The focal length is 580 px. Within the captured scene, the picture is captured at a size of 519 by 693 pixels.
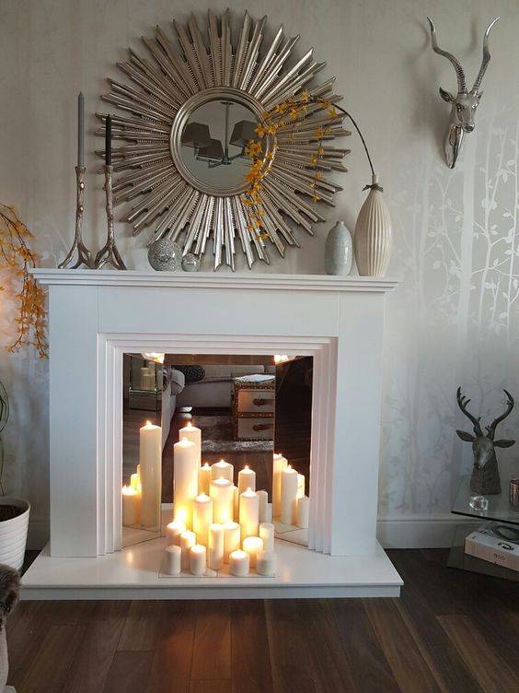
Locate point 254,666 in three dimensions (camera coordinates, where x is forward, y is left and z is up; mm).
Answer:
(1815, 16, -997)

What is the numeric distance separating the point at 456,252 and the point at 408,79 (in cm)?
79

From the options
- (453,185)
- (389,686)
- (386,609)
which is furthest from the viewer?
(453,185)

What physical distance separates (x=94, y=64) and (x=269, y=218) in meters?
0.97

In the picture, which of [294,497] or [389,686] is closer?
[389,686]

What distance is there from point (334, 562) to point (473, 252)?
4.89 feet

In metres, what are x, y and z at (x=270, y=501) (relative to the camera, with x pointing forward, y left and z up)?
(2.57, -0.05, -0.68)

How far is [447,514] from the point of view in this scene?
2754 mm

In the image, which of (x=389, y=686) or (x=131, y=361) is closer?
(x=389, y=686)

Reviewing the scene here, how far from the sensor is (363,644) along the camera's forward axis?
1.95 m

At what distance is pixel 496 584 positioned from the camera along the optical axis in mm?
2414

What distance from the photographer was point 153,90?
245 cm

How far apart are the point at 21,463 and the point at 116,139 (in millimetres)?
1475

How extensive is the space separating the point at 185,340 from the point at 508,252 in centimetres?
153

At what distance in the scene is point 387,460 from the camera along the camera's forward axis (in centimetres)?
271

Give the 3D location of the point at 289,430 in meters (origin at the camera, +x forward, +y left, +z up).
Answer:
(2.48, -0.13, -0.36)

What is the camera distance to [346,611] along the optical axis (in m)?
2.14

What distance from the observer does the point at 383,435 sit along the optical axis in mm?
2699

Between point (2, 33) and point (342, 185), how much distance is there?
1.56 m

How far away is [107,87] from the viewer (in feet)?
8.07

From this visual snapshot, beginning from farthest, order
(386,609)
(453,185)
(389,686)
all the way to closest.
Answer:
1. (453,185)
2. (386,609)
3. (389,686)

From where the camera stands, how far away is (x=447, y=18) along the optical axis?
2539 mm
